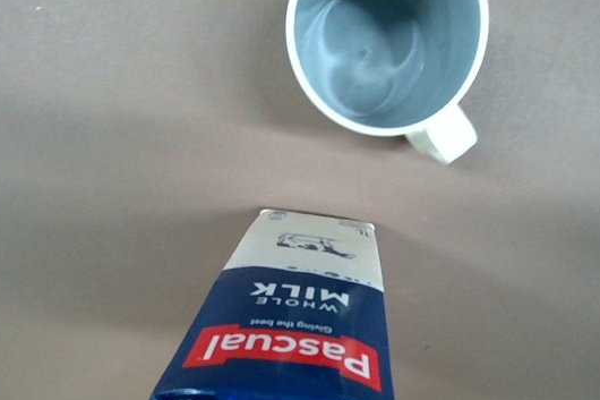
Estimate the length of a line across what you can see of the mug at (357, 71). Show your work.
True span ≈ 7.7 cm
Edge pixels: (293, 71), (478, 71)
Span in pixels = 478 - 293 = 185 px
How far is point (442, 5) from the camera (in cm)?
20.9
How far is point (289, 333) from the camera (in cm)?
12.6
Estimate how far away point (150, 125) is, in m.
0.28
